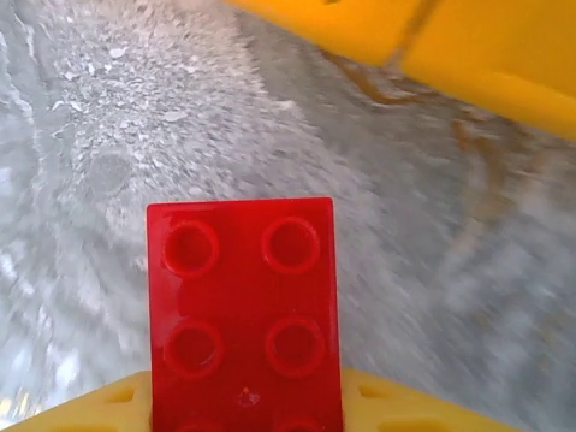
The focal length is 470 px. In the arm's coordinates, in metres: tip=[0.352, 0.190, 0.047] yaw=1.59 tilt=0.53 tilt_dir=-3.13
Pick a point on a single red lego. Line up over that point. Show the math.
Single red lego: at (247, 349)
Where the gripper would land: (247, 395)
Offset right in the image: about 0.000 m
Offset up in the image: about 0.012 m
Image right, in the arm's axes = (cos(yaw), sin(yaw)) = (cos(1.59), sin(1.59)) = (-0.019, 1.000)
Image up, in the arm's axes = (-sin(yaw), cos(yaw)) = (-1.000, -0.019)
Move = offset right * image right + offset up * image up = 0.000 * (-0.019, 1.000) + 0.012 * (-1.000, -0.019) = (-0.012, 0.000) m
Goal = tip + move = (0.352, 0.190) + (-0.012, 0.000) = (0.340, 0.190) m
Distance to move = sqrt((-0.012)^2 + 0.000^2) = 0.012 m
Lined up to begin with (within 0.02 m)? 0.012 < 0.02, so yes
